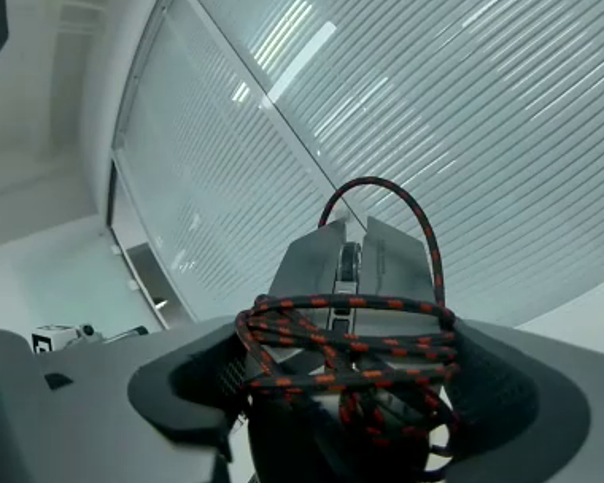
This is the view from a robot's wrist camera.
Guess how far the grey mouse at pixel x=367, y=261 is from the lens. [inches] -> Looks like 4.4 in.
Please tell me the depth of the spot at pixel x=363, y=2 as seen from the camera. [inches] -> Estimated at 13.9 in.
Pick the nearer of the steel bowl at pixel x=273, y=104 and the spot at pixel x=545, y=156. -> The camera can't see the steel bowl from here.
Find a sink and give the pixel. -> I can't answer that: there isn't a sink in the photo.
